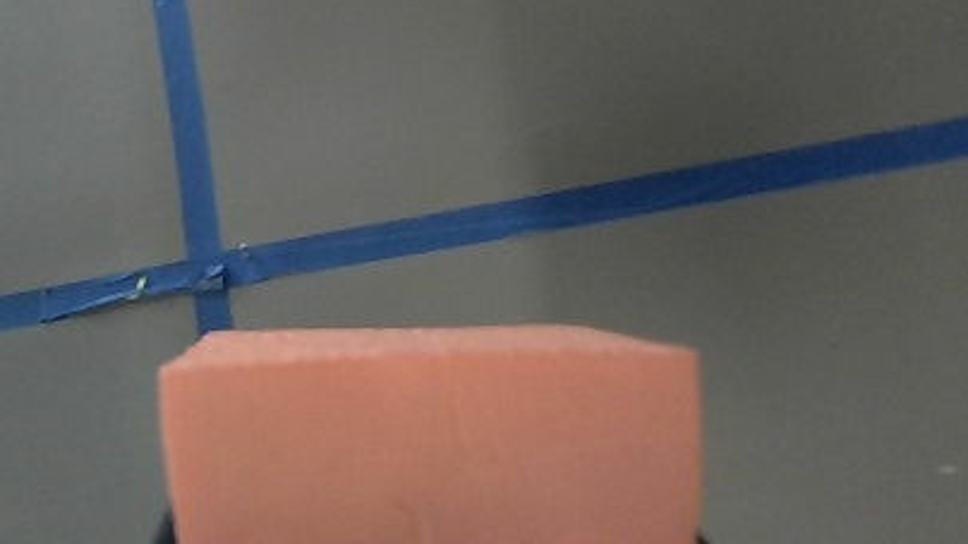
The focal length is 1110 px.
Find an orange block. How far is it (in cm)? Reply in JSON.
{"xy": [418, 511], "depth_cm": 12.2}
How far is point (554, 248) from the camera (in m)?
0.29
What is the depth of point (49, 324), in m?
0.31
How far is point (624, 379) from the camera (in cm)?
12.3
